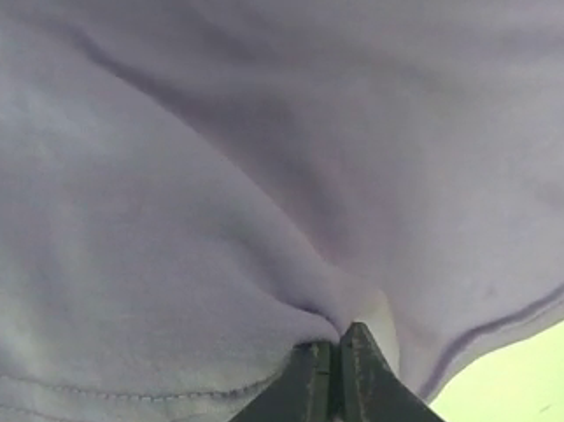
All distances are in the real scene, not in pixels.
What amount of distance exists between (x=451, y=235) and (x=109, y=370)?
0.431 ft

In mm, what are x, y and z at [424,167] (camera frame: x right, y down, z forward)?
(51, -15, 241)

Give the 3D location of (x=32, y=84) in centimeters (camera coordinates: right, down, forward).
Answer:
(-7.2, -3.7, 20.9)

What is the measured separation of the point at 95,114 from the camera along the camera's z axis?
0.206m

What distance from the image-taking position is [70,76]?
8.25 inches

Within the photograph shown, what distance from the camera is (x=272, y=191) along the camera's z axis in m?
0.246

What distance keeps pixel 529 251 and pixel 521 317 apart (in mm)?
32

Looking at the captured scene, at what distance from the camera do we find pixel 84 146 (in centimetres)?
20.6

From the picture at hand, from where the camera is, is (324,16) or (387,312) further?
(387,312)

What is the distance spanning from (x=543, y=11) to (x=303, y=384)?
6.61 inches

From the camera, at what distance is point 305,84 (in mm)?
231

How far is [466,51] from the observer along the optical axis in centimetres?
22.4

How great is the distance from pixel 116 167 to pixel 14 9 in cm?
5.6

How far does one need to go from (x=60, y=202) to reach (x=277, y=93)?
3.06 inches

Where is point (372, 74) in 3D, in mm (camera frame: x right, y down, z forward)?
(30, -45, 227)

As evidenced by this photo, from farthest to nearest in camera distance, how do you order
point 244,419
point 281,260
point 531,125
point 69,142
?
1. point 531,125
2. point 69,142
3. point 281,260
4. point 244,419

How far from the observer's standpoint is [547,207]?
0.249 meters

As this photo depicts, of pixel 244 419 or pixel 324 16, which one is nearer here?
pixel 244 419

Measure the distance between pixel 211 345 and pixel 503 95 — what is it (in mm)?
130

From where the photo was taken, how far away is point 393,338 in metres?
0.271

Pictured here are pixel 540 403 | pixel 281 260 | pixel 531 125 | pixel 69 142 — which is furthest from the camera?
pixel 540 403

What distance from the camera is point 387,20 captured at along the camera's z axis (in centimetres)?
22.0

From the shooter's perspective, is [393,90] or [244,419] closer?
[244,419]
